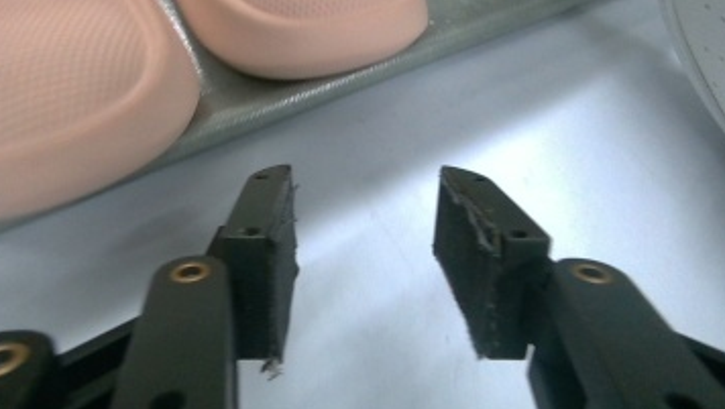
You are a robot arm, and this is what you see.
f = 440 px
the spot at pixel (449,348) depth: 12.8 cm
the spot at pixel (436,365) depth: 12.5 cm
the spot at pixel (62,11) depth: 11.9 cm
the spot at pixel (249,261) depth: 7.8 cm
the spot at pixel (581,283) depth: 7.3 cm
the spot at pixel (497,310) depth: 8.2 cm
